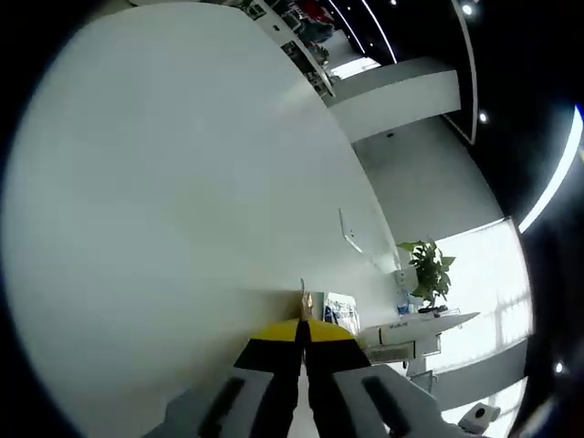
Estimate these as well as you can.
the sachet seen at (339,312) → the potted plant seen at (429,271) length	918 millimetres
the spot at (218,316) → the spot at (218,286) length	17 millimetres
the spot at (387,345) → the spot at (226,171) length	274 millimetres
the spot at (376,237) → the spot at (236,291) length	578 millimetres
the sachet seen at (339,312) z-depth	200 millimetres
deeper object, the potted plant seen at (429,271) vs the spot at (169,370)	the potted plant seen at (429,271)
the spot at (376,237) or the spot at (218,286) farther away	the spot at (376,237)
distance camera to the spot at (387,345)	209 millimetres
